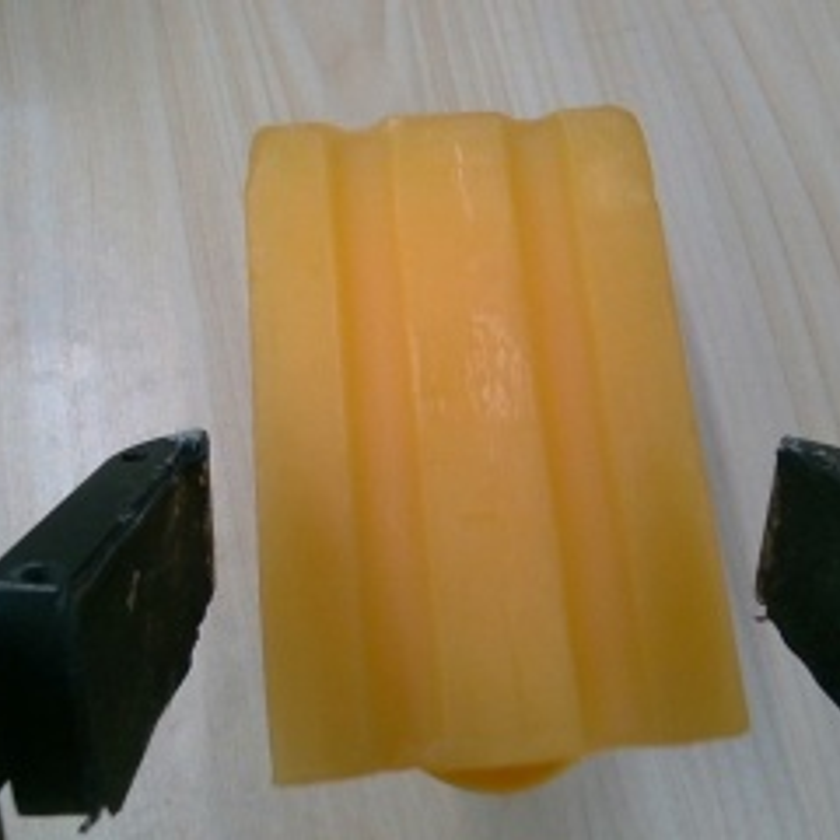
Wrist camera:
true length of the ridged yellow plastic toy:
12 centimeters
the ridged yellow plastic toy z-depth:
12 centimeters
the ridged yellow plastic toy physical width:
7 centimeters
